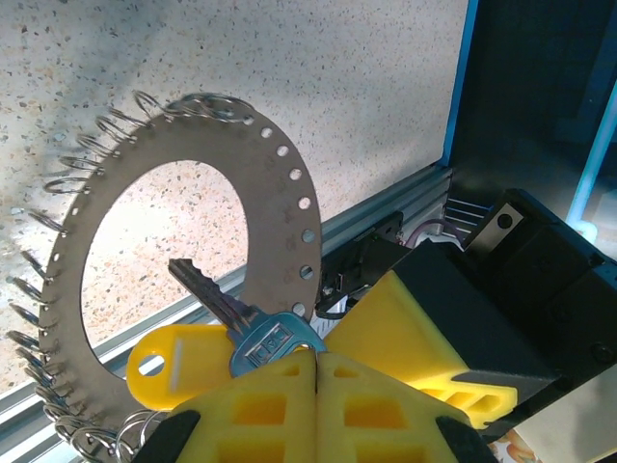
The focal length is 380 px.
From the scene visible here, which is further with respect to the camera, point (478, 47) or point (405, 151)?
point (478, 47)

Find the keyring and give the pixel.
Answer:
(274, 203)

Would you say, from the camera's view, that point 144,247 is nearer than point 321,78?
Yes

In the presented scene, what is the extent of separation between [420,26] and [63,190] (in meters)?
0.421

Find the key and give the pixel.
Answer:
[242,323]

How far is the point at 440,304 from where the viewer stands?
0.368 ft

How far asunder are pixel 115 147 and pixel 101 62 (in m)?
0.043

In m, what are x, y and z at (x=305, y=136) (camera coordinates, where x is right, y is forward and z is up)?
(-0.003, 0.336, 0.084)

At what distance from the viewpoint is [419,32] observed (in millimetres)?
443

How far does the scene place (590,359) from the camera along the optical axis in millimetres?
116

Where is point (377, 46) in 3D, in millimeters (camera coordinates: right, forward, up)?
(71, 383, 189)

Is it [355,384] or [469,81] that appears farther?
[469,81]

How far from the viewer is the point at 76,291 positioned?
0.683 feet

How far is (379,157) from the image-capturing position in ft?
1.502

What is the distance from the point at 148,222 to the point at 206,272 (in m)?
0.067

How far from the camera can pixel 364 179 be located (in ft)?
1.463

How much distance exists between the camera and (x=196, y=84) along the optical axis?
0.773 ft

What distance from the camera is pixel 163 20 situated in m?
0.208

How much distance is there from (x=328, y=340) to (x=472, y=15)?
0.640m
